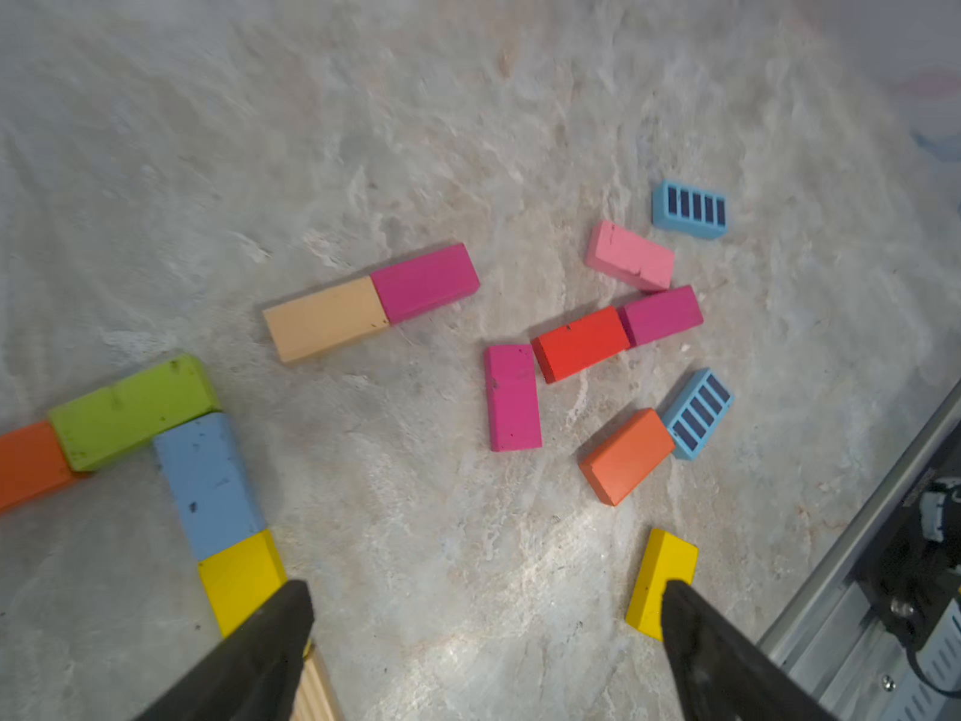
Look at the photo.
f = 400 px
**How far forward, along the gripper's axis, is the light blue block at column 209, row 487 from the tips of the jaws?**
About 4 inches, forward only.

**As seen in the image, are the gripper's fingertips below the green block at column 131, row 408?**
Yes.

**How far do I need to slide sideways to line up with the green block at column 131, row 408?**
Approximately 7 inches to the left.

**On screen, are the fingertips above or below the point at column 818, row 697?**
The fingertips appear above the point at column 818, row 697 in the image.

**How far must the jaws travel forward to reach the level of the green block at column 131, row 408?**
The green block at column 131, row 408: 4 inches.

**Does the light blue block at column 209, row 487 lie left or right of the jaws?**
I'm going with left.

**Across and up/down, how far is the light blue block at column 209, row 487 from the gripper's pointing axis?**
It's 5 inches to the left and 2 inches down.

